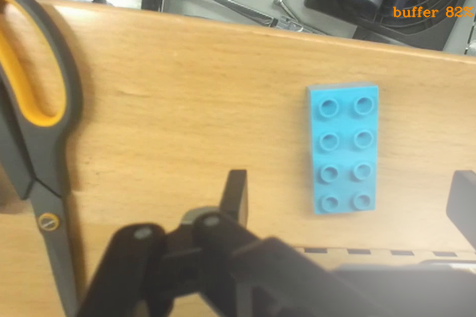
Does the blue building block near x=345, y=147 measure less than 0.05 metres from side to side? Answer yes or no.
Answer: yes
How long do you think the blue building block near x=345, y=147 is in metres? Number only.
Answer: 0.076
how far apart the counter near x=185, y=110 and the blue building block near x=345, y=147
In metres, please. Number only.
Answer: 0.095
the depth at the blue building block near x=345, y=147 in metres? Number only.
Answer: 0.208
